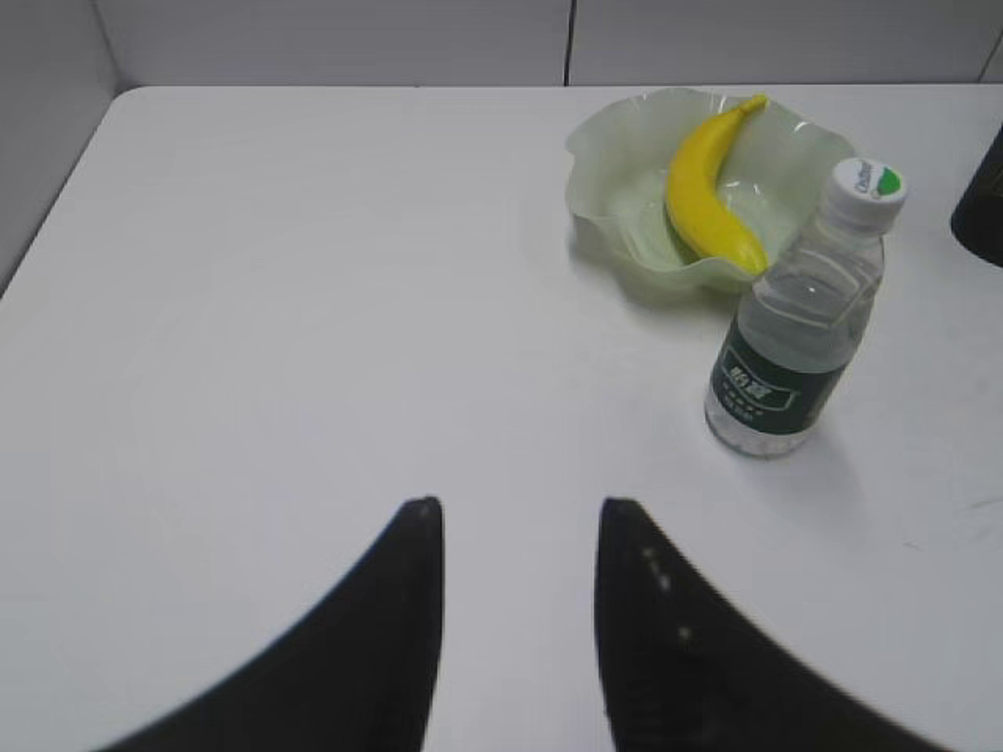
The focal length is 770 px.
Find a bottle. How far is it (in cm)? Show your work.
Position in the image: (792, 336)
Opposite edges: (756, 283), (864, 332)
Span in pixels = √((864 - 756)² + (332 - 283)²) = 119 px
Physical span ≈ 4.9 cm
Distance = focal length × physical span / span in pixels = 770 × 4.9 / 119 = 31.7 cm
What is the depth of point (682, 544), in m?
0.379
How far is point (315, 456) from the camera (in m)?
0.413
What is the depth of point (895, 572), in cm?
37.3
